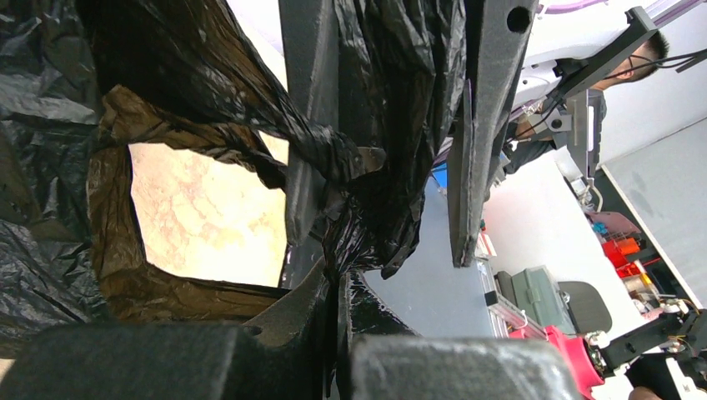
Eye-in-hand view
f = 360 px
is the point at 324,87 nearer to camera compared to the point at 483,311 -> Yep
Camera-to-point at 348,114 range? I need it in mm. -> About 128 mm
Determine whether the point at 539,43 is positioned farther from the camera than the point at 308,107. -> Yep
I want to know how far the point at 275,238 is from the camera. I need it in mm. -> About 411 mm
